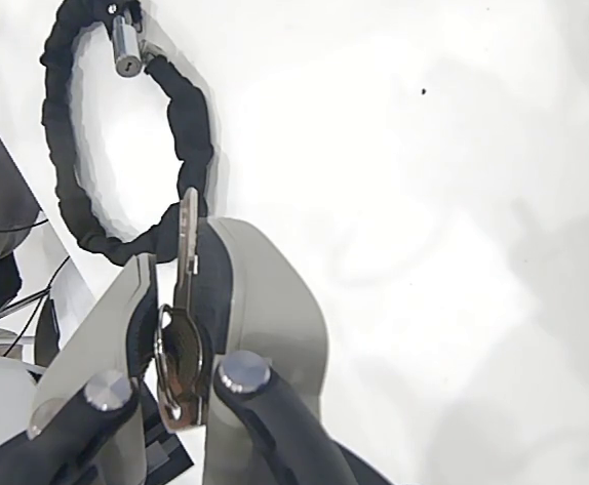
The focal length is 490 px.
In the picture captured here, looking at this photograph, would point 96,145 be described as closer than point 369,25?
No

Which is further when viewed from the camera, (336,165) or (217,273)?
(336,165)

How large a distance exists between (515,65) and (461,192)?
6.5cm

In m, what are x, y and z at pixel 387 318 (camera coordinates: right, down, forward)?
(0.051, 0.045, 0.302)

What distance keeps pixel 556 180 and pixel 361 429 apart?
0.591 ft

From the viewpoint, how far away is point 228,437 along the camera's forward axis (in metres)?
0.08

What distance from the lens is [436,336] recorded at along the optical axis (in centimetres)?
29.0

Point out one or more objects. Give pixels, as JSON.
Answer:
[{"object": "key", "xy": [187, 238]}]

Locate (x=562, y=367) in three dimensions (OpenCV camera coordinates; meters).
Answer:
(0.130, 0.062, 0.263)

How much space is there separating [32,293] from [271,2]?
34.81 inches

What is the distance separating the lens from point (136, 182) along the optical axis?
0.38 meters

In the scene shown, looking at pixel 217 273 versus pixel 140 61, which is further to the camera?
pixel 140 61

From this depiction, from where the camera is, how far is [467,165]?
0.27 metres

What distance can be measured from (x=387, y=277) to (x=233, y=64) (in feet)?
0.56

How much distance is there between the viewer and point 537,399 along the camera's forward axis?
0.886ft

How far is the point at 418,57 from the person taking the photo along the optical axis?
0.28 meters

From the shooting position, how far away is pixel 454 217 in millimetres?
277

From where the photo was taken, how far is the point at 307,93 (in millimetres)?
306
